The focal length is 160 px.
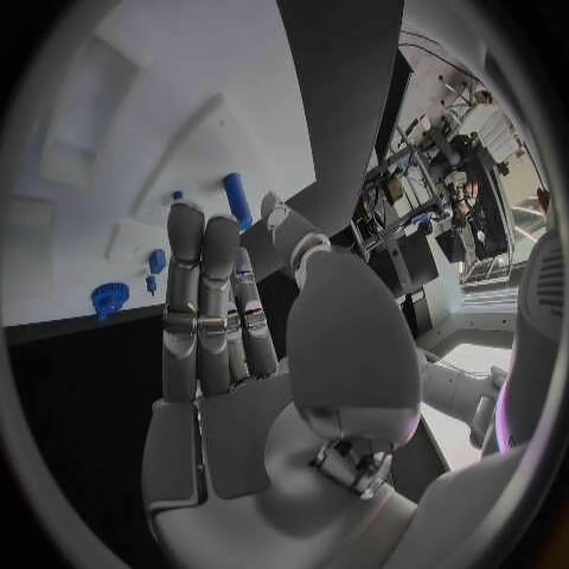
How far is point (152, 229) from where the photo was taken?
129 millimetres

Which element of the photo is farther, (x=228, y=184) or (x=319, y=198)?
(x=319, y=198)

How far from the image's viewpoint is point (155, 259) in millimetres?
150

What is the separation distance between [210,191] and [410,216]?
1135 millimetres

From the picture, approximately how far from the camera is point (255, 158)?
13.0 cm

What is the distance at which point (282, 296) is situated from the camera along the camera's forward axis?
7.775ft

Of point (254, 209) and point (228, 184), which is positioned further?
point (254, 209)

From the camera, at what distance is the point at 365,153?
189 millimetres

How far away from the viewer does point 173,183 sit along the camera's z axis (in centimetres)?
10.2

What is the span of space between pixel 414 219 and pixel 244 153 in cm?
118.1

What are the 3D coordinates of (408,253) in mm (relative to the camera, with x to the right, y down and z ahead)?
(883, -168, 882)

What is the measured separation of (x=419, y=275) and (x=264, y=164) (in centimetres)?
115.5

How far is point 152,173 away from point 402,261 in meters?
1.248

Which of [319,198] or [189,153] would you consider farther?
[319,198]

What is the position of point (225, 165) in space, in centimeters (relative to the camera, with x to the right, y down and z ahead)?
(-4.7, -8.2, 11.9)

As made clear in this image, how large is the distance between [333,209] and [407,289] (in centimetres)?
96.1

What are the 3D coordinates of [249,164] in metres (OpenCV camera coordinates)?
(-0.029, -0.090, 0.132)

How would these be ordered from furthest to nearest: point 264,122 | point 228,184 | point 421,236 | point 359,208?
point 359,208 → point 421,236 → point 228,184 → point 264,122

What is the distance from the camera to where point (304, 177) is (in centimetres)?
19.2

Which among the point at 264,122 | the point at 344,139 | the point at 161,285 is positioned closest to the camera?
the point at 264,122

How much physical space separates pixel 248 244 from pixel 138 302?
0.250m

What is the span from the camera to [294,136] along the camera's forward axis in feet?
0.416

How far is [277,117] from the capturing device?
0.102 m
